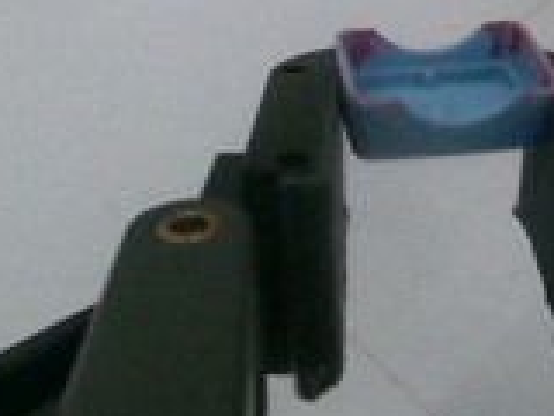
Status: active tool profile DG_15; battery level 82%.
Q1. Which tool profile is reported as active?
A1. DG_15

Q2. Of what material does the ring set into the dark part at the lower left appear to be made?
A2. The ring appears to be made of a brass-coloured metal.

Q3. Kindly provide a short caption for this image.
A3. Gripper holding a small blue tray-like object

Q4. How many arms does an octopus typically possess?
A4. Eight arms

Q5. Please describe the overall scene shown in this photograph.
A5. The photograph shows dark gripper components in front of a plain, pale background. At the upper right, a light blue, tray-like object with curved cutouts and reddish marks on its corners sits between the dark fingers. The image is slightly blurred.

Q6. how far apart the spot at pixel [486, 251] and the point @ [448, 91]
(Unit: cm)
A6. ~9.5 cm

